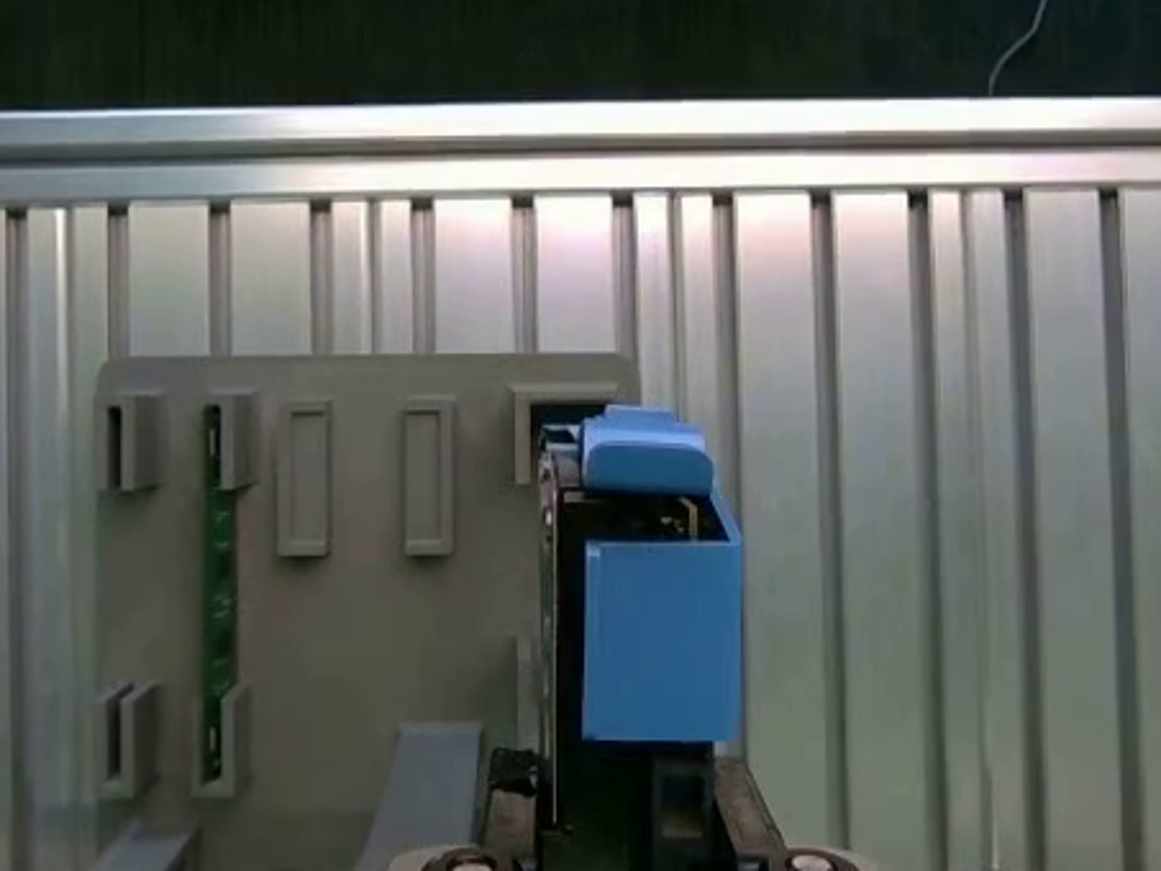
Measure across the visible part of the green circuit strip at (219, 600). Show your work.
Physical span ~ 13.4 cm
Opposite edges: (219, 408), (219, 777)
Span in the image = 777 - 408 = 369 px
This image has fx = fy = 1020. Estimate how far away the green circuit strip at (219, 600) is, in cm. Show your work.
Depth = focal length * physical span / span in the image = 1020 * 13.4 / 369 = 37.0 cm
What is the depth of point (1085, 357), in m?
0.409
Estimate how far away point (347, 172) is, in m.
0.394
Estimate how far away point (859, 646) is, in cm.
40.2
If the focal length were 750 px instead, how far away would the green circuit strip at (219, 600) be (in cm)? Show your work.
Depth = focal length * physical span / span in the image = 750 * 13.4 / 369 = 27.2 cm
